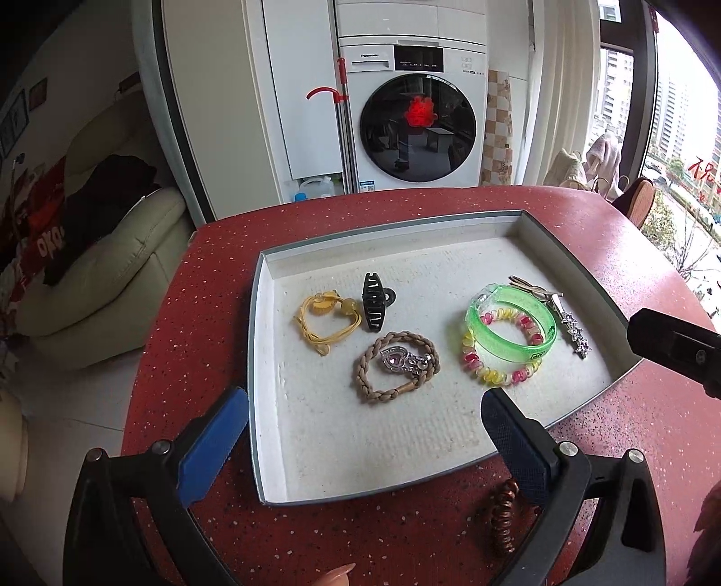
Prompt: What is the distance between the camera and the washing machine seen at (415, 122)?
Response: around 36.3 inches

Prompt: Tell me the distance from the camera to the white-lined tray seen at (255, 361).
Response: around 6.8 inches

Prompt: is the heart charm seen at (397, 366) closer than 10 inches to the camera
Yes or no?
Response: yes

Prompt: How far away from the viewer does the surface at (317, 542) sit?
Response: around 4.6 inches

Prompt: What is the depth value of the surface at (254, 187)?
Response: around 31.7 inches

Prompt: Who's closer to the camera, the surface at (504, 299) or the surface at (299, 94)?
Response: the surface at (504, 299)

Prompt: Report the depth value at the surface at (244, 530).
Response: around 4.7 inches

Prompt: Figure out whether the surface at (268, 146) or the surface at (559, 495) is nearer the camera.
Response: the surface at (559, 495)

